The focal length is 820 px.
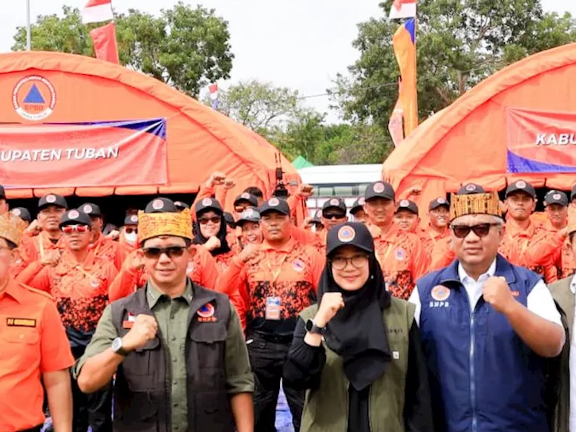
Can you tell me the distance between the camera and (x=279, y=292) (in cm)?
634

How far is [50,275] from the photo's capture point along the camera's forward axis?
7.09 meters

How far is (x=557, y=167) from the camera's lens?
11467 mm

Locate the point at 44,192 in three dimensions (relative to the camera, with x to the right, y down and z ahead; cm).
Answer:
(-363, -34, 1262)

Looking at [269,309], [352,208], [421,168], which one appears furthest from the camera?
[421,168]

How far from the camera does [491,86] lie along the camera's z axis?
11749 millimetres

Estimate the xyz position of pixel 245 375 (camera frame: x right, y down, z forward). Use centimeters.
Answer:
(-19, 72, 370)

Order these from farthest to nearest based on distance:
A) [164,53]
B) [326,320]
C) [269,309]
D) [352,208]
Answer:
[164,53]
[352,208]
[269,309]
[326,320]

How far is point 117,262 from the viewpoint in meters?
7.30

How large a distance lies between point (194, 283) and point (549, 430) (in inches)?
66.7

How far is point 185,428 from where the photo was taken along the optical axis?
3469mm

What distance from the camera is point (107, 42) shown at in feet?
54.9

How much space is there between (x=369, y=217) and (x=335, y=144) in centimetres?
3769

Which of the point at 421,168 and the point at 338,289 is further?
the point at 421,168

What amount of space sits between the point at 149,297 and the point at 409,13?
1409 centimetres

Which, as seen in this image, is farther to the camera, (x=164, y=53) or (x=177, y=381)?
(x=164, y=53)

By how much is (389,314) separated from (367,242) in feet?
1.07

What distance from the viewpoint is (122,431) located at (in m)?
3.50

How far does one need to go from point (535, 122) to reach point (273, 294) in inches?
262

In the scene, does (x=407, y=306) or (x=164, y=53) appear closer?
(x=407, y=306)

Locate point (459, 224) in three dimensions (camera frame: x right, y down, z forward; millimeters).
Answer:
(742, 36, 3519)

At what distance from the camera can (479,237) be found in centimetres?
349

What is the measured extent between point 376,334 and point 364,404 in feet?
1.01
